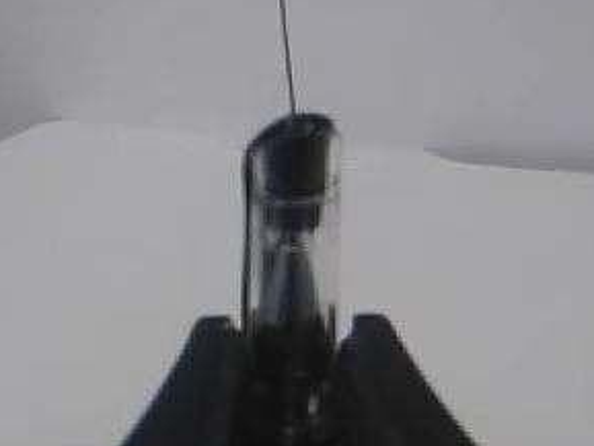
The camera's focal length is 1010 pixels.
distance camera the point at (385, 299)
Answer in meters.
0.620m.
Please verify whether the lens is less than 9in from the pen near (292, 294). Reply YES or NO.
YES.
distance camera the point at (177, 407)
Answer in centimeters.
9.5cm.
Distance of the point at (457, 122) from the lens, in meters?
0.806m.
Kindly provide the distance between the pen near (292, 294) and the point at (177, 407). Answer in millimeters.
20mm.
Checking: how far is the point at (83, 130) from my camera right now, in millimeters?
996mm.
